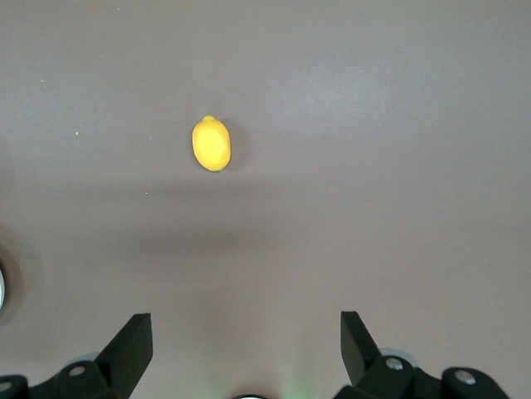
I'd like to know the width of the yellow lemon at pixel x=211, y=140. In cm, please. No need to be exact.
6 cm
I'd like the real length of the yellow lemon at pixel x=211, y=140, please. In cm, please. No need to be exact.
9 cm
